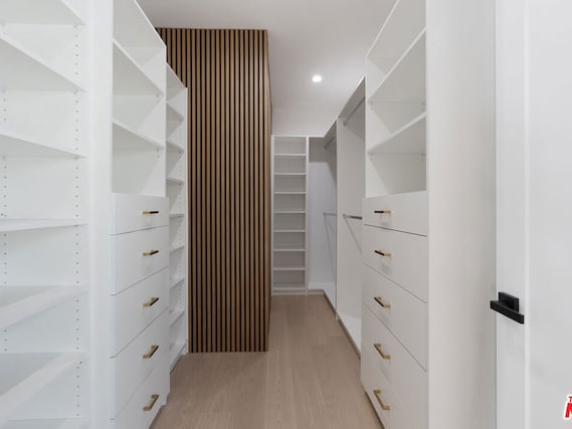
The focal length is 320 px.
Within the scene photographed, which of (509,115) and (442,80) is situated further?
(442,80)

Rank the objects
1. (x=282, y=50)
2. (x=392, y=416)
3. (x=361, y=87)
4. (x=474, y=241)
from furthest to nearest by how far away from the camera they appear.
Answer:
(x=282, y=50)
(x=361, y=87)
(x=392, y=416)
(x=474, y=241)

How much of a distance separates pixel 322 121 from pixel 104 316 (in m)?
4.43

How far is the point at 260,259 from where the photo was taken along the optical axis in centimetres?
276

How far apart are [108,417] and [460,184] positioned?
1657 millimetres

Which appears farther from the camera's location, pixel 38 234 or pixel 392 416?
pixel 392 416

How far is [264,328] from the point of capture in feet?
8.94

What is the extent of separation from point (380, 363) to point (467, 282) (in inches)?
30.1

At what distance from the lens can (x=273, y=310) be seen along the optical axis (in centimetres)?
391

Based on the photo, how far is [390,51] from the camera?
1930mm

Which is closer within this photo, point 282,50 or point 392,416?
point 392,416

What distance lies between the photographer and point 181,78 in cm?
275

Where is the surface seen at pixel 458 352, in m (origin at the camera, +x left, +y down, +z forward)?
(-0.65, 0.52, 1.21)

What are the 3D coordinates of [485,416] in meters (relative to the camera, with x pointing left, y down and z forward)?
(-0.73, 0.74, 1.17)

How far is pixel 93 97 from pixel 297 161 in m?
3.57

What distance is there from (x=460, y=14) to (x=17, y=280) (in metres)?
1.97

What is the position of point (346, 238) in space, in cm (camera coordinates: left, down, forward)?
(-67, 27, 359)

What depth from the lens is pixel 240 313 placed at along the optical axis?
2.74 meters

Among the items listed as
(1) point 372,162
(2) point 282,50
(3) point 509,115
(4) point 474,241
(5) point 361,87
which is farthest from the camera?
(2) point 282,50

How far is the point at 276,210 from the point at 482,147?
3530 millimetres

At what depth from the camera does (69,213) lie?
125 cm

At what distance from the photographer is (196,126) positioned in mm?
2755

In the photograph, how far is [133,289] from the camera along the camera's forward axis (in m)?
1.51
